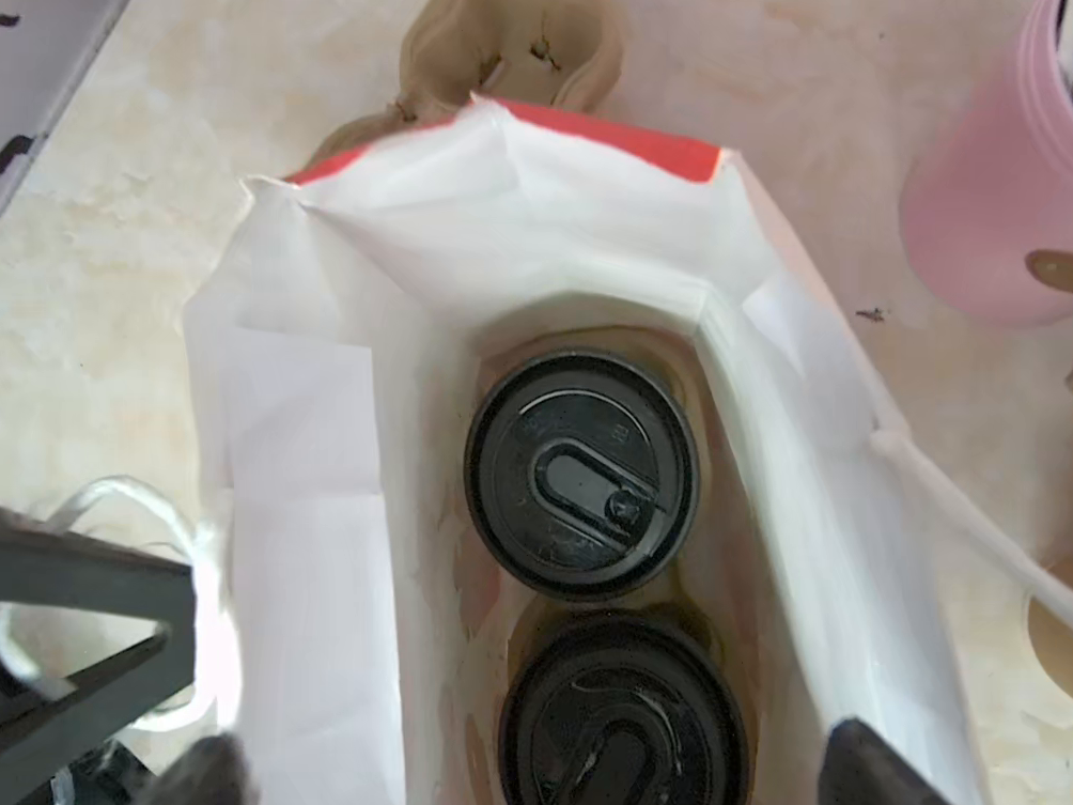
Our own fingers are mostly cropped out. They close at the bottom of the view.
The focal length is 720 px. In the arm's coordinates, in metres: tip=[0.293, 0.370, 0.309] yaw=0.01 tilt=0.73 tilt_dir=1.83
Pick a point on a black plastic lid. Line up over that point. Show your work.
Black plastic lid: pixel (626, 780)
Going straight down, the gripper lands at: (627, 621)
Gap right in the image ≈ -0.001 m
Gap up in the image ≈ -0.048 m
Image right, in the arm's axes = (cos(yaw), sin(yaw)) = (cos(0.01), sin(0.01)) = (1.000, 0.010)
Image up, in the arm's axes = (-sin(yaw), cos(yaw)) = (-0.010, 1.000)
Move = gap right · image right + gap up · image up = -0.001 · (1.000, 0.010) + (-0.048) · (-0.010, 1.000) = (-0.001, -0.048) m
New position = tip + move = (0.293, 0.370) + (-0.001, -0.048) = (0.292, 0.322) m
Length of the move = √((-0.001)² + (-0.048)²) = 0.048 m
Already lined up (within 0.02 m)? 0.048 ≥ 0.02, so no
